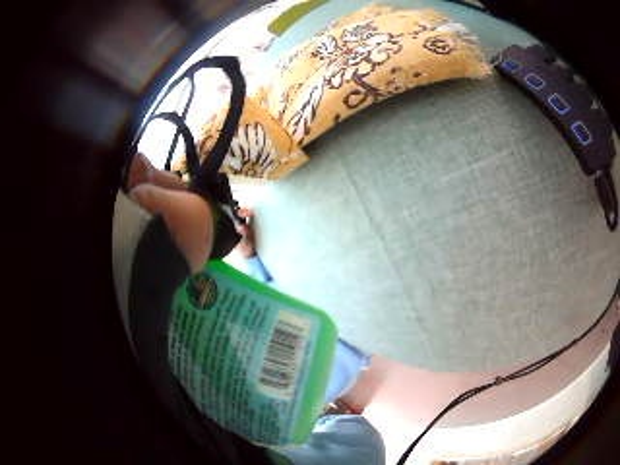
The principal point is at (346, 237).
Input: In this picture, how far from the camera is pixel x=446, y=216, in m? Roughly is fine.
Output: 0.08 meters
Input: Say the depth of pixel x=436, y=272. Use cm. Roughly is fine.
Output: 10 centimeters
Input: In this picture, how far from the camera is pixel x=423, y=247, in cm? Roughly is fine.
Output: 10 centimeters
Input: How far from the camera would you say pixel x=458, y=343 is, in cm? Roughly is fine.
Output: 9 centimeters
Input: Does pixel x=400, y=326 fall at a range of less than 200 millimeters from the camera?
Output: Yes
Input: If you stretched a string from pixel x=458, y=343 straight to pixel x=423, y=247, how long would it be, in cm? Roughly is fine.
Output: 10 centimeters
